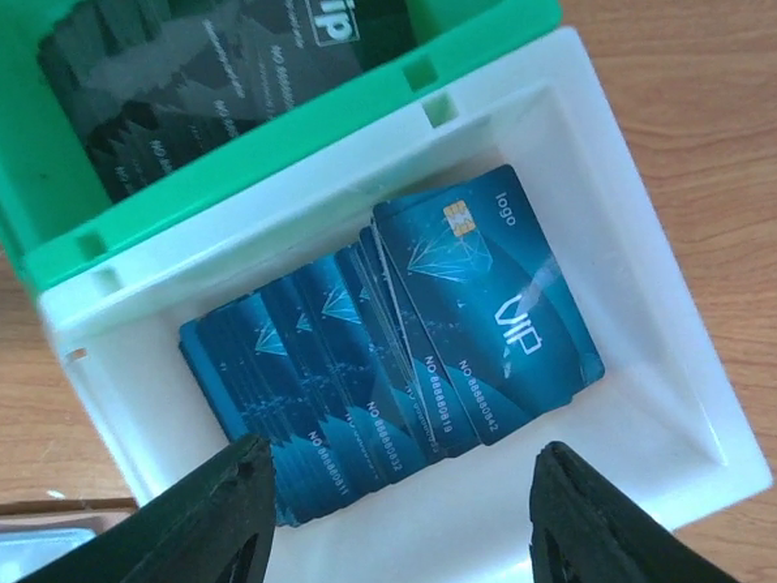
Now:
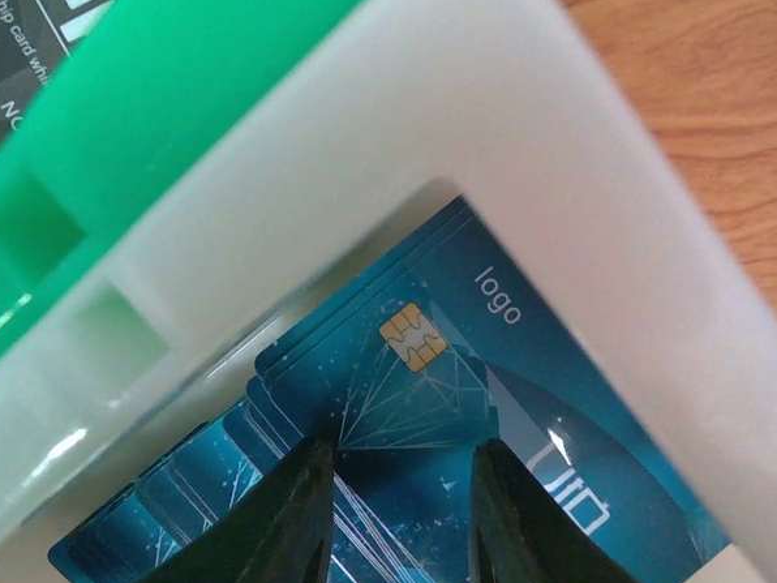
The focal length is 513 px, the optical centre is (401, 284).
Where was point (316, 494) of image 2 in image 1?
on the gripper
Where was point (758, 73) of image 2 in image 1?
[675, 109]
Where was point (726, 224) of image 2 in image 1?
[654, 184]
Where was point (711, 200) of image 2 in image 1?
[648, 169]
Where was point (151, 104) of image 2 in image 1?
[513, 18]
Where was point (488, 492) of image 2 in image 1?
on the gripper
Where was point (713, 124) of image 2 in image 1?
[653, 130]
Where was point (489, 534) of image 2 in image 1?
on the gripper
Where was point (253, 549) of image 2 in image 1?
on the gripper
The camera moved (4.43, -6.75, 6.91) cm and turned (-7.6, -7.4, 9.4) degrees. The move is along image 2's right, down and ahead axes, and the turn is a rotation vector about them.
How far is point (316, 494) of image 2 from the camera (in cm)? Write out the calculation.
Same point in image 1: it moves with the camera, so can't triangulate
Estimated depth ≈ 7.8 cm
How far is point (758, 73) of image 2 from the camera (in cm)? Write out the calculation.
Same point in image 1: (675, 109)
Lens distortion: small
Without the rotation = (675, 109) rotated by (7.6, 7.4, -9.4) degrees = (745, -46)
Shift in y = -46 - 73 = -119 px
Pixels from centre = -46 - 284 = -330 px
Depth = (focal length * move down - pixels from centre * move ahead) / shift = (513 * (-6.75) - (-330) * 6.91) / (-119) = (-3462.75 - (-2280.3)) / (-119) = -1182.45 / (-119) = 9.9 cm
